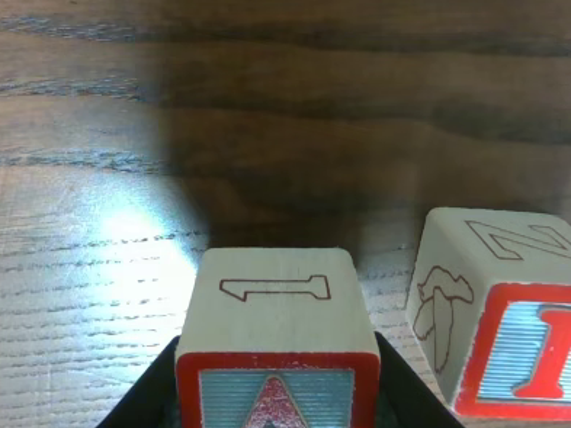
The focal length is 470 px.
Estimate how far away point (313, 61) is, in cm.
9.3
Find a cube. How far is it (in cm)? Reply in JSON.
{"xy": [528, 308], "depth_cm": 7.6}
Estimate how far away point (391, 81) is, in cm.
9.4
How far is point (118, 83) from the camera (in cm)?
9.4
